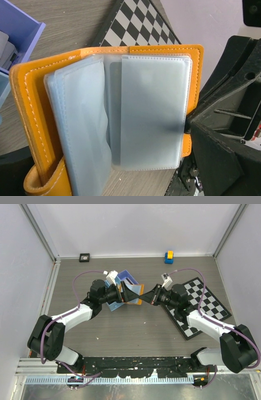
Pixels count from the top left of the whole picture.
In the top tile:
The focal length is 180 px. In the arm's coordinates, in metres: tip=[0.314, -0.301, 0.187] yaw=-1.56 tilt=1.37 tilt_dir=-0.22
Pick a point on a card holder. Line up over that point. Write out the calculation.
Card holder: at (32, 105)
Going straight down, the gripper lands at: (54, 144)
Error right in the image ≈ -0.087 m
Error up in the image ≈ -0.016 m (as if seen from straight overhead; perspective puts the point's pixel above the landing spot)
Image right, in the arm's axes = (cos(yaw), sin(yaw)) = (cos(-1.56), sin(-1.56)) = (0.011, -1.000)
Image up, in the arm's axes = (-sin(yaw), cos(yaw)) = (1.000, 0.011)
Move = error right × image right + error up × image up = -0.087 × (0.011, -1.000) + (-0.016) × (1.000, 0.011) = (-0.017, 0.087) m
Target = tip + move = (0.314, -0.301) + (-0.017, 0.087) = (0.297, -0.214) m
Distance to move = √((-0.017)² + 0.087²) = 0.089 m
Lined up before moving (within 0.02 m)? 0.089 ≥ 0.02, so no
